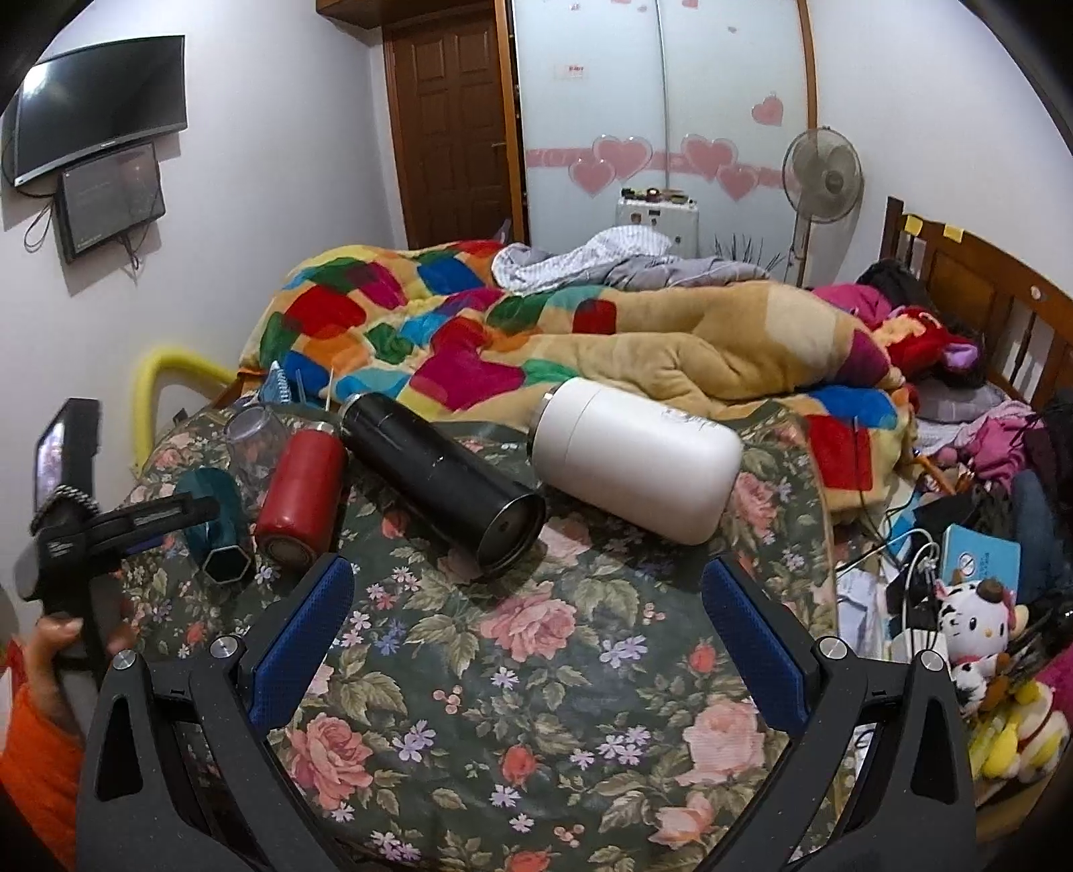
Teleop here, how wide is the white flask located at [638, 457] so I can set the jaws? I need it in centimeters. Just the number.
8.1
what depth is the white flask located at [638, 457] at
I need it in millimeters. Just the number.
249
